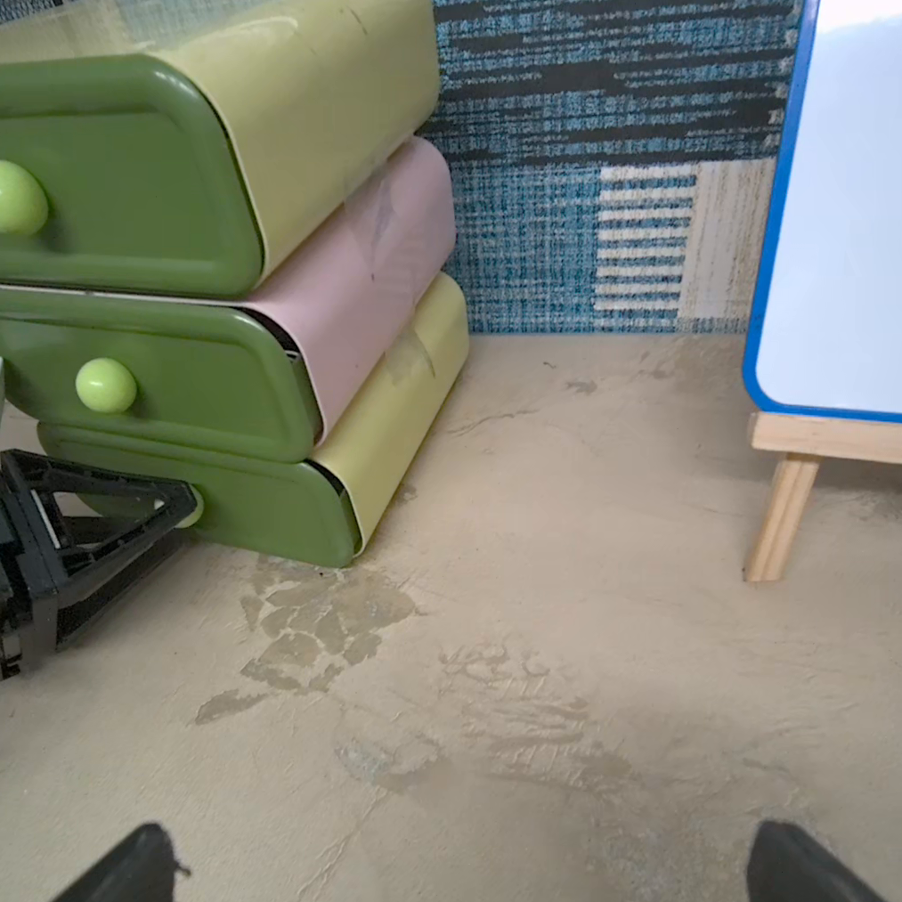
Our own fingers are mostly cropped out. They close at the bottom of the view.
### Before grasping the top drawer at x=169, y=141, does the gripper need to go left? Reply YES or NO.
YES

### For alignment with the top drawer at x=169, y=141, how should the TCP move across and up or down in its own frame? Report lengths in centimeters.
10.3 to the left; 10.5 up

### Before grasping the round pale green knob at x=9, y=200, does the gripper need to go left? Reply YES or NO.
YES

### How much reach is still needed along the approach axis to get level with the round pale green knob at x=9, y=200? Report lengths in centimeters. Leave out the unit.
18.7

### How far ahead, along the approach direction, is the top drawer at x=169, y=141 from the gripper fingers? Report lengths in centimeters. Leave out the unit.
17.3

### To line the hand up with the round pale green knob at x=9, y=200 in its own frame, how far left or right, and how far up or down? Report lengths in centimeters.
17.3 to the left; 8.8 up

